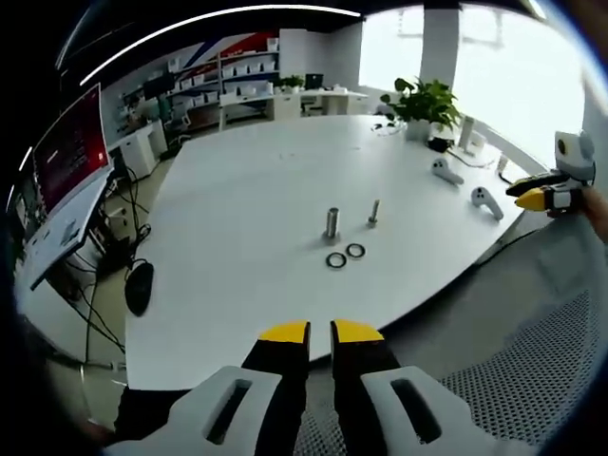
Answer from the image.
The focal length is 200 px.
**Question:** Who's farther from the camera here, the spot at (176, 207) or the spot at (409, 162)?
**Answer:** the spot at (409, 162)

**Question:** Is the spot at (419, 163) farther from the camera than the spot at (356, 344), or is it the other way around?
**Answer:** the spot at (419, 163)

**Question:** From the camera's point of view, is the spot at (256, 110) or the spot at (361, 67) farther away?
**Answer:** the spot at (256, 110)

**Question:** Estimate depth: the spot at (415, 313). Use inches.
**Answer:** 10.4 in

